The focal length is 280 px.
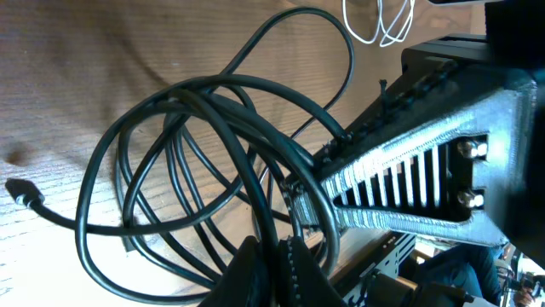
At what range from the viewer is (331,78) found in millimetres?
359

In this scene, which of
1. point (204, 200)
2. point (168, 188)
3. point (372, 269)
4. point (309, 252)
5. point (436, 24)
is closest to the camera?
point (309, 252)

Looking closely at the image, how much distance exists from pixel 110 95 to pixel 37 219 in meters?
0.093

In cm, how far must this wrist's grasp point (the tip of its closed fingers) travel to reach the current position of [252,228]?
21.2

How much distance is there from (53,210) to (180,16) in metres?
0.168

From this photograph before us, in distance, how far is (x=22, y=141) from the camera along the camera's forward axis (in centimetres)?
16.7

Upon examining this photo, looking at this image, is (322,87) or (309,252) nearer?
(309,252)

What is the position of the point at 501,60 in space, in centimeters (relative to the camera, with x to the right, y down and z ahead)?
(7.1, -2.9, 8.6)

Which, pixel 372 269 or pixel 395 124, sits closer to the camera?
pixel 395 124

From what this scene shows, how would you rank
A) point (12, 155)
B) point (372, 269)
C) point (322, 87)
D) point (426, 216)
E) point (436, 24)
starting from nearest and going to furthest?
point (426, 216), point (12, 155), point (322, 87), point (372, 269), point (436, 24)

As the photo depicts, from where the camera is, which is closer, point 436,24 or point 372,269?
point 372,269

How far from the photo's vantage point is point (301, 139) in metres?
0.334

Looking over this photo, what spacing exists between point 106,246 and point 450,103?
0.768 feet

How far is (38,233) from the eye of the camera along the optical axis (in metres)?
0.178

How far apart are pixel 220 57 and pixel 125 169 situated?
0.126 meters

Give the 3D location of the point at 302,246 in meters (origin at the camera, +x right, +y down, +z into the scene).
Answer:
(0.009, 0.028, 0.084)

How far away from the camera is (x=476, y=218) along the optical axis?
96 mm

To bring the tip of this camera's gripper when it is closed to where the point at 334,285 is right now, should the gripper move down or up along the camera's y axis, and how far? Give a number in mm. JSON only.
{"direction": "down", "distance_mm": 166}

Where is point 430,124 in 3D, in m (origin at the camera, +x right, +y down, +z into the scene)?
(0.048, -0.009, 0.085)

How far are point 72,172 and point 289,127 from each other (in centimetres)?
20.9

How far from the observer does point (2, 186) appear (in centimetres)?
16.4

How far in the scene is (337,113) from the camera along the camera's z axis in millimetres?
375

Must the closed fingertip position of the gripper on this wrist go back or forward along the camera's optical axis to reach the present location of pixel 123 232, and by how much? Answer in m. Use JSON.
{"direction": "forward", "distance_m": 0.070}

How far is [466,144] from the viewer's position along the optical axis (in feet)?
0.286

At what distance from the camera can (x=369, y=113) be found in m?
0.107

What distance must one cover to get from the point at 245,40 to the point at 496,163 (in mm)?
231

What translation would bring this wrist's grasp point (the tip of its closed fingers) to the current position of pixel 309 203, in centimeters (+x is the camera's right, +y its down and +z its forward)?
(1.4, -1.6, 0.6)
